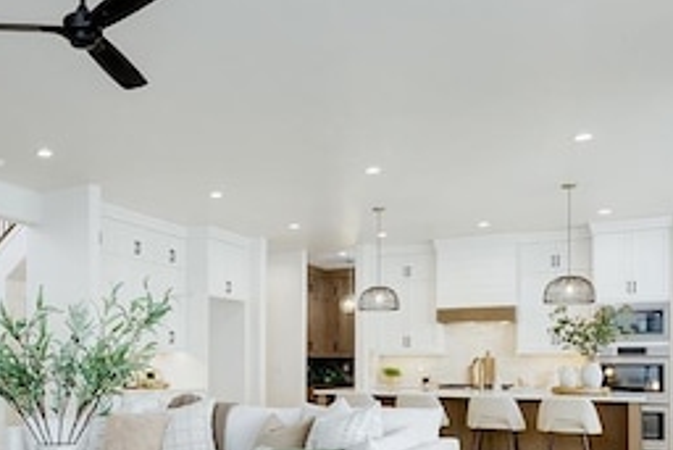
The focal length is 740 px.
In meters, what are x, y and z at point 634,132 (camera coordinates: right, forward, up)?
(2.02, 6.35, 0.58)

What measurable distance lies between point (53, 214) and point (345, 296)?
6797 millimetres

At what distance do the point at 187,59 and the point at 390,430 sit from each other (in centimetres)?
234

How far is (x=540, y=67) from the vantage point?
16.1 ft

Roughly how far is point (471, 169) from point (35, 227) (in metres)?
4.06

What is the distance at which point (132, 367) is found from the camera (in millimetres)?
2593

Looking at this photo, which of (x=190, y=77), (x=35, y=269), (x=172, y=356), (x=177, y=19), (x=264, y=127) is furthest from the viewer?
(x=172, y=356)

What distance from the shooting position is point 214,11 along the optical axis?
381 centimetres

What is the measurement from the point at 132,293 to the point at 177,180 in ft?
5.55

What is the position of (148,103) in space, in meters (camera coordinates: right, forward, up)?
(-1.25, 4.94, 0.79)

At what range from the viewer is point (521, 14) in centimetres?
421

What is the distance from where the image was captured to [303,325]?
11153mm

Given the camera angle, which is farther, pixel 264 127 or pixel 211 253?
pixel 211 253

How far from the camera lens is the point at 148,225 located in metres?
8.33

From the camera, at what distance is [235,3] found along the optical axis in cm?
375

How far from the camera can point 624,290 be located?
9796mm

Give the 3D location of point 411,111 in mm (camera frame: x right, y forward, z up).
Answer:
(423, 5493, 714)

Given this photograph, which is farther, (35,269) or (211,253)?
(211,253)

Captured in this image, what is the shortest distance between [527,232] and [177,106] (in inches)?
246

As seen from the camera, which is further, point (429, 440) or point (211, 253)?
point (211, 253)

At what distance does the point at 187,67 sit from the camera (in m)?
4.43

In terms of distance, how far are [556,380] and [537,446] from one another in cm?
218

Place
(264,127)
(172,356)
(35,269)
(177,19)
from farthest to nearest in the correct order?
1. (172,356)
2. (35,269)
3. (264,127)
4. (177,19)
